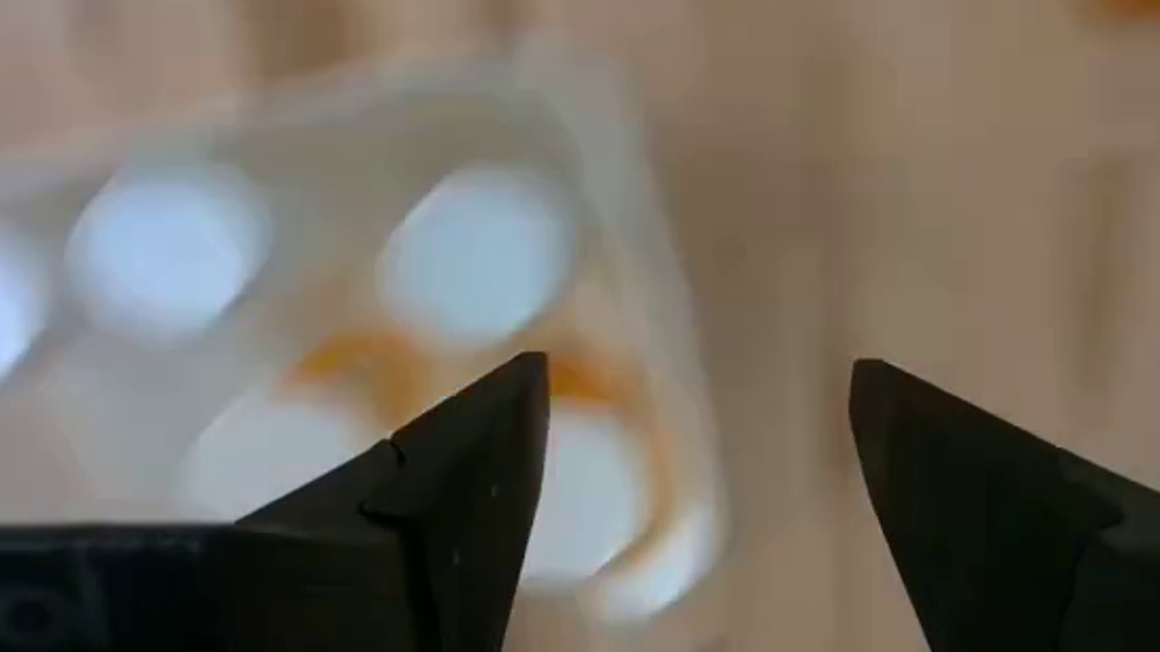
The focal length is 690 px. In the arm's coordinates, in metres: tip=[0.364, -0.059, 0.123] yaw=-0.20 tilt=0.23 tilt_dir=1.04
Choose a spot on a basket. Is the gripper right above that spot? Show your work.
Basket: at (625, 205)
Going straight down, the gripper lands at: (653, 282)
Offset right in the picture ≈ -0.008 m
Offset up in the picture ≈ 0.026 m
Picture right, in the arm's axes = (cos(yaw), sin(yaw)) = (cos(-0.20), sin(-0.20)) = (0.980, -0.199)
Picture up, in the arm's axes = (-sin(yaw), cos(yaw)) = (0.199, 0.980)
Move = offset right × picture right + offset up × picture up = -0.008 × (0.980, -0.199) + 0.026 × (0.199, 0.980) = (-0.003, 0.027) m
Goal = tip + move = (0.364, -0.059) + (-0.003, 0.027) = (0.361, -0.032) m
Distance to move = √((-0.003)² + 0.027²) = 0.027 m
Lined up (within 0.02 m)? 0.027 ≥ 0.02, so no
